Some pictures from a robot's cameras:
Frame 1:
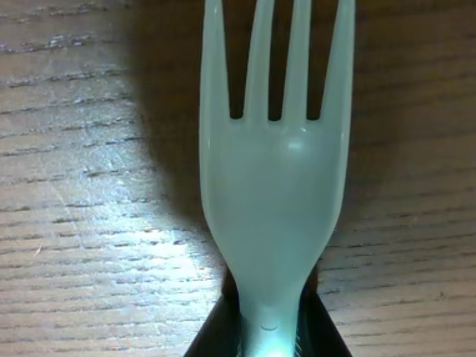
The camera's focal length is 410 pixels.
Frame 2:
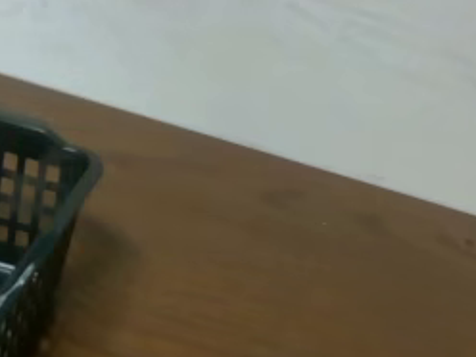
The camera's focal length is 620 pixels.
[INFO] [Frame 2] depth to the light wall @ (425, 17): 22 inches.
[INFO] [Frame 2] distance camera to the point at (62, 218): 11 inches.
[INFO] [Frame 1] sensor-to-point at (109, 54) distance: 3 inches.
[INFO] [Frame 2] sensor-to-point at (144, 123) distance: 24 inches.
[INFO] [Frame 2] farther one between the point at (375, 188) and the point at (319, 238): The point at (375, 188).
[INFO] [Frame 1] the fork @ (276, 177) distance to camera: 3 inches.
